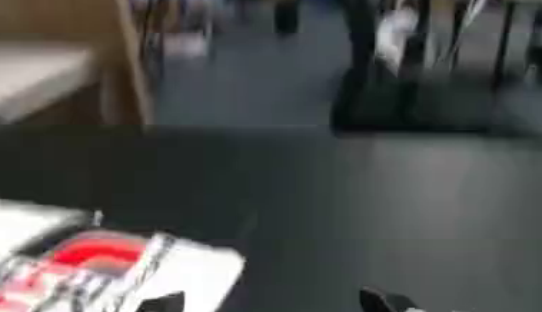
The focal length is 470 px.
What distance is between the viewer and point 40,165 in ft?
1.877

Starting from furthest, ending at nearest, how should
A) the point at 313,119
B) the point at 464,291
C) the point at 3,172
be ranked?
1. the point at 313,119
2. the point at 3,172
3. the point at 464,291

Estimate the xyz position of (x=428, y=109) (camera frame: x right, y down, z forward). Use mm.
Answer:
(521, -152, 1584)

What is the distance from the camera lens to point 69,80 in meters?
1.115

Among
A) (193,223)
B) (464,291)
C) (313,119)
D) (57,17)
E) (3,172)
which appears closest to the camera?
(464,291)

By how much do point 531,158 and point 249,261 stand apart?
1.115 ft

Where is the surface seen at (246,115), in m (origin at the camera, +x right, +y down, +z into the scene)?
(-0.166, -0.263, 3.103)

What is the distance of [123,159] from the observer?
1.875 feet

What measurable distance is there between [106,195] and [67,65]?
731 millimetres

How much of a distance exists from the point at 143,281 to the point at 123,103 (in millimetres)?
1105

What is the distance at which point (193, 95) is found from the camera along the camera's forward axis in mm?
3471

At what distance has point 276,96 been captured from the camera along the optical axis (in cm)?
340.6

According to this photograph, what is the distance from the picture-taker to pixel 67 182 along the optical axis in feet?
1.731

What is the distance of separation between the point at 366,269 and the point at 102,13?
54.77 inches

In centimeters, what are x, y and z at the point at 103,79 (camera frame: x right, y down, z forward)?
(-47.4, -21.4, 131.1)

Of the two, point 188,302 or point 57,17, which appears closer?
point 188,302

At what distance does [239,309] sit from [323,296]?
0.062 metres

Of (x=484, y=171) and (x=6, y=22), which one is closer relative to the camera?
(x=484, y=171)

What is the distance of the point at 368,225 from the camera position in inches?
16.44

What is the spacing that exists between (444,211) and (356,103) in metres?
1.222

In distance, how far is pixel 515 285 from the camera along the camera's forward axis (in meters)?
0.337

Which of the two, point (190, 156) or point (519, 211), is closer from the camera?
point (519, 211)

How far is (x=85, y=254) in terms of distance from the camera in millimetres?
368
